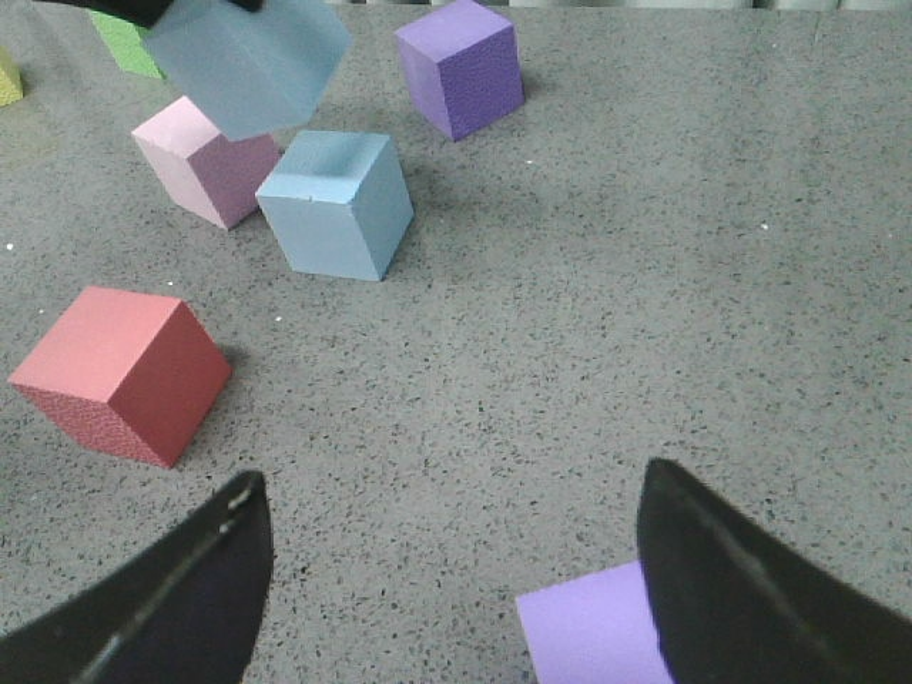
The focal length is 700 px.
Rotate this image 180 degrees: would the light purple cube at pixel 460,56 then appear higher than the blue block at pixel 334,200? no
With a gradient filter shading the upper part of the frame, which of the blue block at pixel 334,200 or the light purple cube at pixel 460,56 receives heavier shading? the light purple cube
